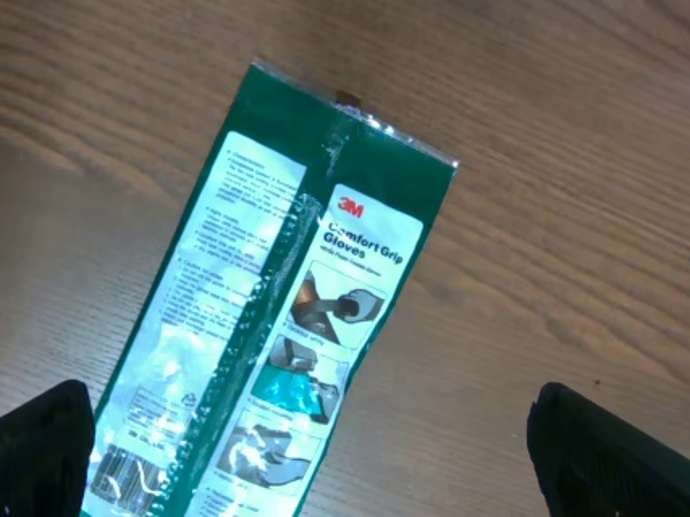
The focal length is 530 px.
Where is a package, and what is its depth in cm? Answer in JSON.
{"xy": [312, 209], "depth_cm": 30.6}
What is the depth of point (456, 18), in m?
0.321
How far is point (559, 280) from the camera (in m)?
0.334
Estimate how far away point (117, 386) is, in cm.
30.7
